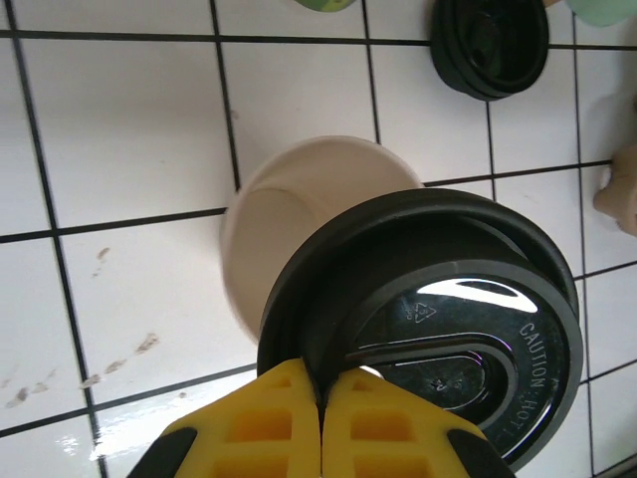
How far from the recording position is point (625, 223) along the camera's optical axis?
32.9 centimetres

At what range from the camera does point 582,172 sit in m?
0.345

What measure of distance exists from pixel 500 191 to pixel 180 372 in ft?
0.880

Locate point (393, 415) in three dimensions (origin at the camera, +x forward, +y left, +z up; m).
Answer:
(0.071, -0.014, -0.032)

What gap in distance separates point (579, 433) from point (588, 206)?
0.700ft

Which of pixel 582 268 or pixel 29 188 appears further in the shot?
pixel 582 268

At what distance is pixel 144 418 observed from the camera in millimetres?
228

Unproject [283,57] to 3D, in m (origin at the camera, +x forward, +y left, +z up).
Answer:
(0.243, 0.021, 0.114)

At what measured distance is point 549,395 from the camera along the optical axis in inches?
4.11

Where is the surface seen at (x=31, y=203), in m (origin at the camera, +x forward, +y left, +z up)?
(0.202, 0.148, 0.019)

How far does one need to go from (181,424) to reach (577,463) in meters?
0.444

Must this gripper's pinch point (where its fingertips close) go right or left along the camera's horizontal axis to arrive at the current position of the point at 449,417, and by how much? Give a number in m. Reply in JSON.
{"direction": "right", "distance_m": 0.022}

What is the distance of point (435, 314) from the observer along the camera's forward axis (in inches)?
3.57

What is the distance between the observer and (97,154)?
211 mm

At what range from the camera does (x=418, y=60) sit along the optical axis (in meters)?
0.278

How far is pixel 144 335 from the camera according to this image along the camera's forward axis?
226 millimetres

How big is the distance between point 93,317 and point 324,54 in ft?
0.691

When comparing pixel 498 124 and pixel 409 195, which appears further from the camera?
pixel 498 124

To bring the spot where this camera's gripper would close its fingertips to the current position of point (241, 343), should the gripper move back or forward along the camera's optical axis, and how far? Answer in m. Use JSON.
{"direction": "forward", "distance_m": 0.152}

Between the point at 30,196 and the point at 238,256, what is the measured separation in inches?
4.42

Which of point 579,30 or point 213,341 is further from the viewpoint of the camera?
point 579,30

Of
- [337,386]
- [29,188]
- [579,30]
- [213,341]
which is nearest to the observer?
[337,386]

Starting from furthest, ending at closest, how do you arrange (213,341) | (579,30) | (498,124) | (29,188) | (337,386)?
(579,30) > (498,124) > (213,341) > (29,188) > (337,386)

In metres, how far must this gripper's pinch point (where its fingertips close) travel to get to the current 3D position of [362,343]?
0.015

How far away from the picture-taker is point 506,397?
0.101 meters

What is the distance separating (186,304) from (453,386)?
0.173m

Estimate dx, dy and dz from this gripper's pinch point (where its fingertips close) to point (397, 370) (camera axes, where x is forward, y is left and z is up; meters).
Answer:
(0.002, -0.018, 0.003)
